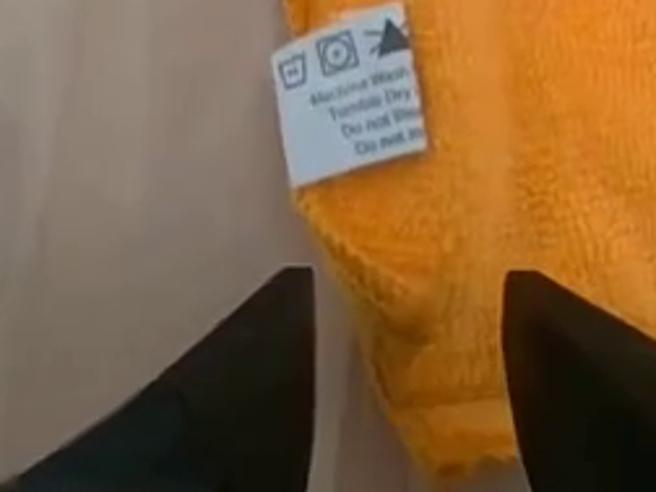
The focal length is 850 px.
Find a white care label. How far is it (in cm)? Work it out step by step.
Location: (355, 92)
Edges: (334, 21), (360, 168)
Size in pixels = sqrt((360 - 334)^2 + (168 - 21)^2) = 149 px
Real size: about 2.2 cm
Depth = focal length * real size / size in pixels = 850 * 2.2 / 149 = 12.6 cm
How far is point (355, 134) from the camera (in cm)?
12.2
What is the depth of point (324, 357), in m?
0.126
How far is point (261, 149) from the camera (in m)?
0.130
